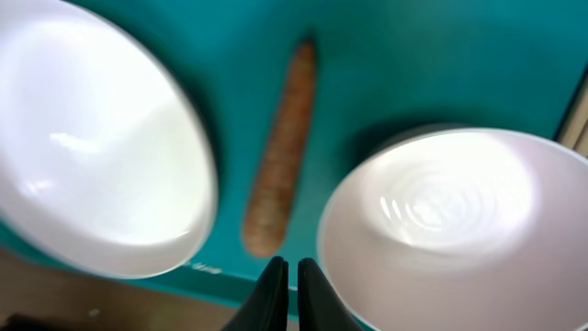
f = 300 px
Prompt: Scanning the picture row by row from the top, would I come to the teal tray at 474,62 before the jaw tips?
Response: Yes.

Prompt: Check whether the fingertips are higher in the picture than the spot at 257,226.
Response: No.

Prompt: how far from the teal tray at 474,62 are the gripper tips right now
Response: About 13.2 centimeters.

